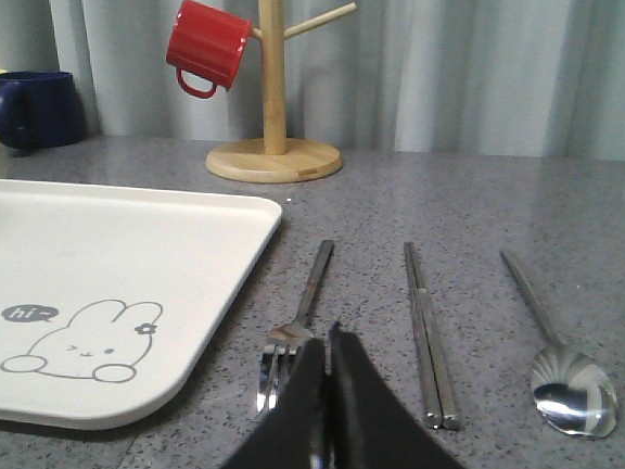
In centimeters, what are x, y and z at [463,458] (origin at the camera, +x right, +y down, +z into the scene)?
(6.1, 9.0, 21.6)

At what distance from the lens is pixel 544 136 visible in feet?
2.04

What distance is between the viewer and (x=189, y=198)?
0.46 meters

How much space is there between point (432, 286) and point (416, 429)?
27.7 centimetres

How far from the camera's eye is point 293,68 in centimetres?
64.2

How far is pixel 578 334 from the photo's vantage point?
297 mm

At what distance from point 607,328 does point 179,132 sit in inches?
22.13

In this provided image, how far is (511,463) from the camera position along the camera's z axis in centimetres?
21.5

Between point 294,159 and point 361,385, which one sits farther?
point 294,159

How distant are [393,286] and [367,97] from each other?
0.37 meters

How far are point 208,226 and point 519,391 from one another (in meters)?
0.26

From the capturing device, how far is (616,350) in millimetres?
285

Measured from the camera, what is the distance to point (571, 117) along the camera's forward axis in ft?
2.03

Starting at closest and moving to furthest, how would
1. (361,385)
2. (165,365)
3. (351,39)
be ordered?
(361,385) → (165,365) → (351,39)

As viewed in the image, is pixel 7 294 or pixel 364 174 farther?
pixel 364 174

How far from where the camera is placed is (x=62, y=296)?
327mm

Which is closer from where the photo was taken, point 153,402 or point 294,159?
point 153,402

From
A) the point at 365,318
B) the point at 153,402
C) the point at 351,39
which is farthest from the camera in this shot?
the point at 351,39

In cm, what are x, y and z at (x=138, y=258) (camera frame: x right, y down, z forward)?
(-12.1, 1.7, 37.4)

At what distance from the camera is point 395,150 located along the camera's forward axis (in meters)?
0.66

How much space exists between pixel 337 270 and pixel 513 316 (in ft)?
0.38

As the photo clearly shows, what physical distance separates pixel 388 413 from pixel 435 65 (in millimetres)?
584

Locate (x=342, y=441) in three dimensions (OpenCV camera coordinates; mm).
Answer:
(5, 33, 86)
